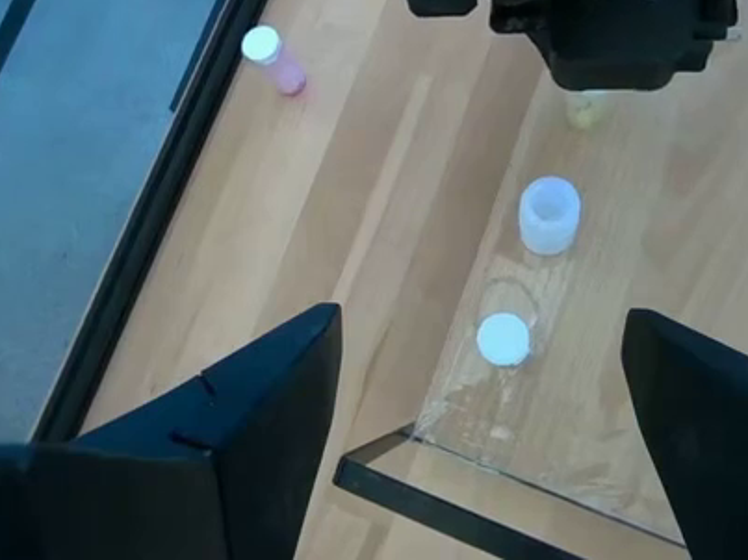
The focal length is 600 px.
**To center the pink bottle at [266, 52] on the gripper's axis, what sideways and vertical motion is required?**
12.7 centimetres left / 3.0 centimetres up

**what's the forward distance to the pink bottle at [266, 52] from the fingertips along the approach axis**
34.3 centimetres

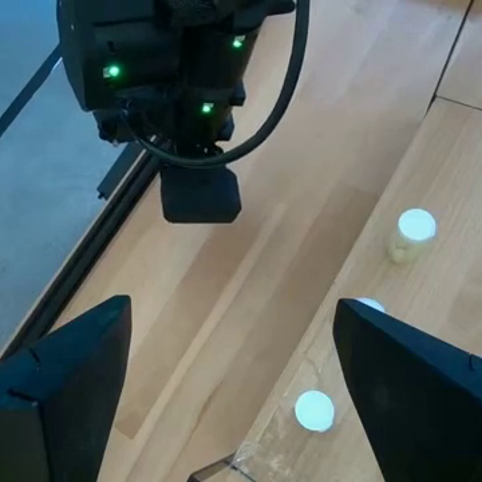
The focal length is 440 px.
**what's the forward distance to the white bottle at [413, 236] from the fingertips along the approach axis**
21.5 centimetres

